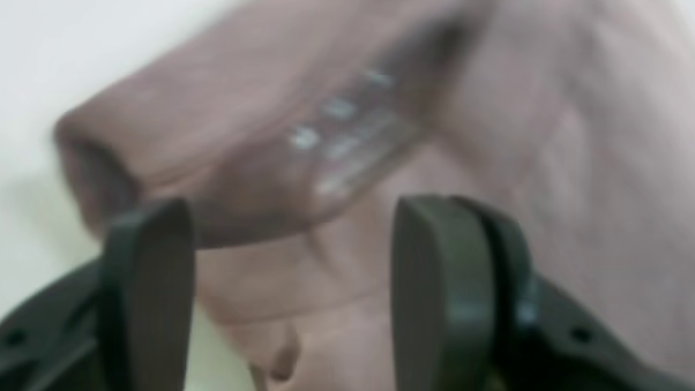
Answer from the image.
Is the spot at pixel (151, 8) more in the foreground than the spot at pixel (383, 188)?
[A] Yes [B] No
[B] No

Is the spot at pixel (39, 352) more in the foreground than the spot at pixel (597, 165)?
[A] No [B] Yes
[B] Yes

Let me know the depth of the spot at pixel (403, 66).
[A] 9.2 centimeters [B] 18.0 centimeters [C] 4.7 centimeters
[B] 18.0 centimeters

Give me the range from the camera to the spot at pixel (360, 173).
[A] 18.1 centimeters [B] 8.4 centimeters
[A] 18.1 centimeters

